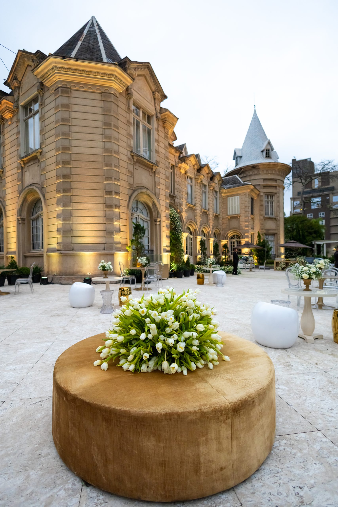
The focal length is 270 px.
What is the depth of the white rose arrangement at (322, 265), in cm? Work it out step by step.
Opposite edges: (312, 264), (329, 264)
Real size ≈ 27.6 cm
Apparent size = 329 − 312 = 17 px
Distance from the camera = focal length × real size / apparent size = 270 × 27.6 / 17 = 438.4 cm
